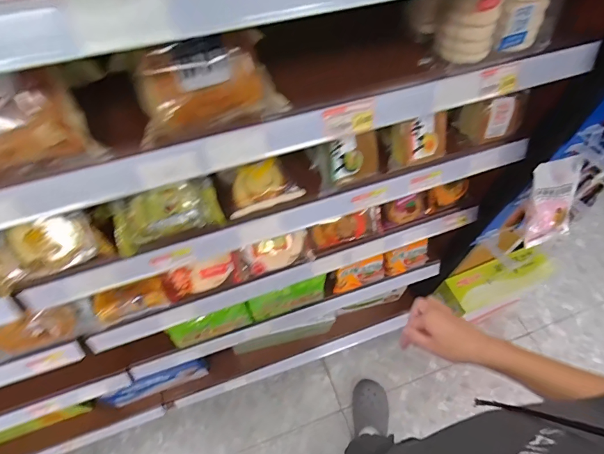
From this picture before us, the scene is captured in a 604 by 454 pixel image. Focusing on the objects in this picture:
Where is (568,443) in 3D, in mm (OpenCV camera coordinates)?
(160, 130, 238)

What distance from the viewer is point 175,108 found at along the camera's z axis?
41.6 cm

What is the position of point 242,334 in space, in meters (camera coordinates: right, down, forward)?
(-0.158, 0.286, 1.050)

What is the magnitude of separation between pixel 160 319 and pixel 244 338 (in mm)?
320

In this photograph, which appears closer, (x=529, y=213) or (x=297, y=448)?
(x=529, y=213)

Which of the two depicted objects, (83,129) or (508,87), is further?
(508,87)

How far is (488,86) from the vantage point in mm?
549

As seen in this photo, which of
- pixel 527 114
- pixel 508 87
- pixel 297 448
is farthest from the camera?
pixel 297 448

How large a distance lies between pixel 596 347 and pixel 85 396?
1844 millimetres

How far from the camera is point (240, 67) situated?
416 millimetres

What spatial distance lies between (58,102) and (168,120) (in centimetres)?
10.3

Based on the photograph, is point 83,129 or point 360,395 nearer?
point 83,129

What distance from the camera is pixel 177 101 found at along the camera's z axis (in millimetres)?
413

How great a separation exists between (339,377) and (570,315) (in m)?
1.016

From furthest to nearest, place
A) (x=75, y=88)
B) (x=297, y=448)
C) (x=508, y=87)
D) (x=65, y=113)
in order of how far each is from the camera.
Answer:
1. (x=297, y=448)
2. (x=508, y=87)
3. (x=75, y=88)
4. (x=65, y=113)

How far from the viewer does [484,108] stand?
2.264 feet

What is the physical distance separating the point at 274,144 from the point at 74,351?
57.6cm

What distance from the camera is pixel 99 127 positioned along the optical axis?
45.2 centimetres

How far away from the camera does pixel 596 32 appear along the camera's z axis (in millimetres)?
675

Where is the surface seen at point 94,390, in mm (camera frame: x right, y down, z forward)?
(-505, 400, 963)

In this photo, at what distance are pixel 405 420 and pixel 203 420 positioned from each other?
70.2 cm

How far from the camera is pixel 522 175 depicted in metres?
0.882

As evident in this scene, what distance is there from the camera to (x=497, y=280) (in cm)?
126.6
